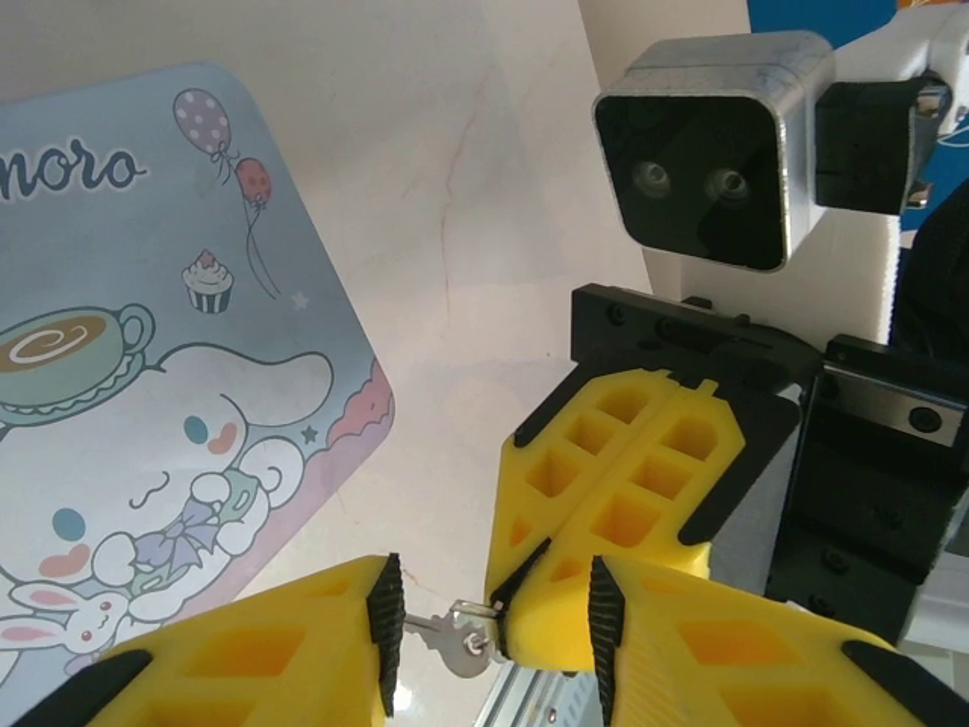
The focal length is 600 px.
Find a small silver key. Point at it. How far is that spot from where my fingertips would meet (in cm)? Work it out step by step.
Where the fingertips would meet: pixel (496, 581), depth ≈ 9.3 cm
Small silver key: pixel (462, 644), depth ≈ 11.7 cm
Forward = object depth − fingertip depth = 11.7 − 9.3 = 2.4 cm
Right of the fingertips ≈ -0.6 cm
Down from the fingertips ≈ 2.1 cm
Total distance = √(forward² + right² + down²) = √(2.4² + (-0.6)² + 2.1²) = 3.2 cm
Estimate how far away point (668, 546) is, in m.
0.106
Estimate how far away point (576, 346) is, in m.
0.179
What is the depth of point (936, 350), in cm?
17.4
